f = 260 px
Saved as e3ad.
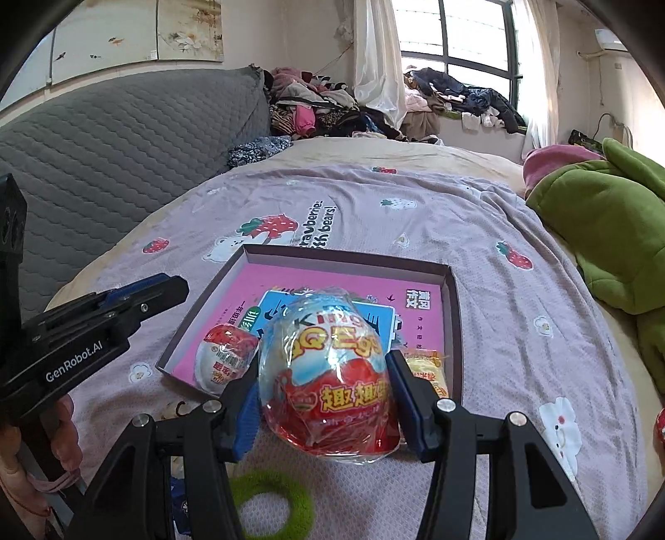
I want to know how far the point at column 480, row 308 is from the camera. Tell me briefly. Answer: Maybe 285 mm.
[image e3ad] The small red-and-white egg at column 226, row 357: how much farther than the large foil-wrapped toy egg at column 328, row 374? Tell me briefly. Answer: 137 mm more distance.
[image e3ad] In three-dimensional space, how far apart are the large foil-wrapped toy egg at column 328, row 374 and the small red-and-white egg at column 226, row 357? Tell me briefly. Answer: Around 170 mm, point to point.
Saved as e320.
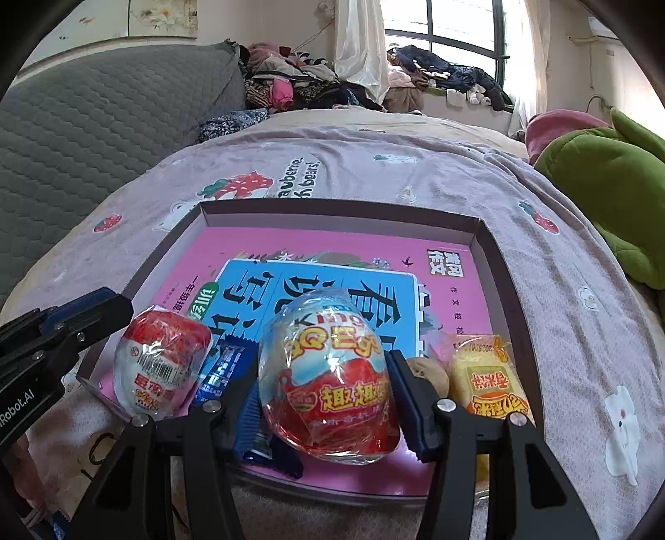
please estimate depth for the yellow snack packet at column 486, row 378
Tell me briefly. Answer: 105 mm from the camera.
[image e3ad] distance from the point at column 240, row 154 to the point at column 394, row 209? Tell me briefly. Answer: 896 mm or so.
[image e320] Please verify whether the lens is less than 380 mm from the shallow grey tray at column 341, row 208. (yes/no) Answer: yes
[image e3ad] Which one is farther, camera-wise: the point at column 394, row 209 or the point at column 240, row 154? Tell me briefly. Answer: The point at column 240, row 154, by depth.
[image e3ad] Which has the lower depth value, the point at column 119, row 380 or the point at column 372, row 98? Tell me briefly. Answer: The point at column 119, row 380 is closer.
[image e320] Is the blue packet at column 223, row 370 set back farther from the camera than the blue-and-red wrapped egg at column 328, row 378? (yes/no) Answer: yes
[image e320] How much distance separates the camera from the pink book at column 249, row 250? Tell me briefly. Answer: Its depth is about 232 mm.
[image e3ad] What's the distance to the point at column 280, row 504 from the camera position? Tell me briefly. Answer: It's 146 mm away.
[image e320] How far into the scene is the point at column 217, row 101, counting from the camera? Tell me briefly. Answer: Roughly 903 mm from the viewpoint.
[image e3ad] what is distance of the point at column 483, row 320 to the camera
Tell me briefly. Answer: Maybe 271 mm.
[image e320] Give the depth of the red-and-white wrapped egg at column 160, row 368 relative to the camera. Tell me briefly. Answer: Its depth is about 109 mm.
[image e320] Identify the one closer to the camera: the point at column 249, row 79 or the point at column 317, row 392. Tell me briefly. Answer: Closer: the point at column 317, row 392
